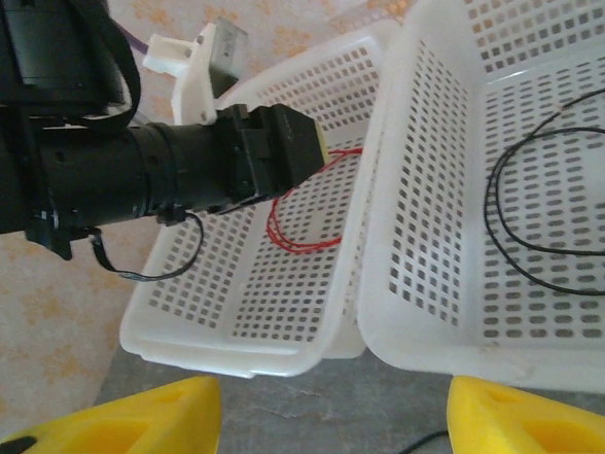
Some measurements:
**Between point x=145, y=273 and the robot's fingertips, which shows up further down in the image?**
The robot's fingertips.

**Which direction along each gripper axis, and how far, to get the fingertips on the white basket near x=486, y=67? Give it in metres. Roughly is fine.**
0.15 m to the right, 0.06 m up, 0.37 m forward.

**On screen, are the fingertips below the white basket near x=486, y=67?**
Yes.

